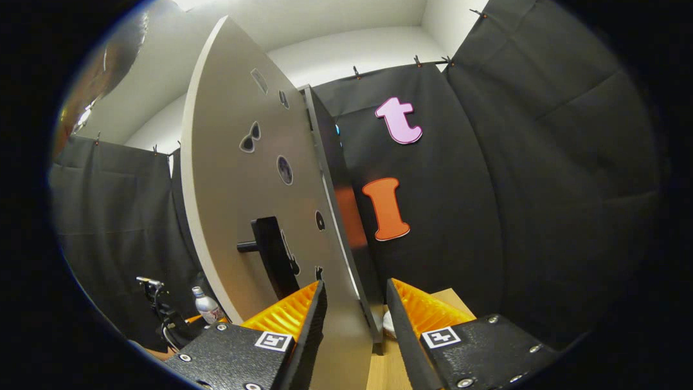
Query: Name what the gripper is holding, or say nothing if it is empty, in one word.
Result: Nothing
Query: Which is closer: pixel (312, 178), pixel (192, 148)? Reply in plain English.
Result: Pixel (192, 148), it seems.
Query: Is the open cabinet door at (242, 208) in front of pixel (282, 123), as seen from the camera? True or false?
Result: true
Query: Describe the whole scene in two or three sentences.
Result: A wide-angle view shows a pale door with a black handle and several small dark stickers standing open above a gripper with orange finger pads. Black curtains hang around the area, with a pink letter t and an orange letter I on the one behind the door. A bottle and some dark equipment can be seen at the lower left, and the upper walls are pale.
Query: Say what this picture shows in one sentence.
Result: A two-fingered gripper with orange pads is in front of an open, light-coloured door with a black handle, with dark curtains behind it.
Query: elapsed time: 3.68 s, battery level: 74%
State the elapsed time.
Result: The elapsed time is 3.68 s.
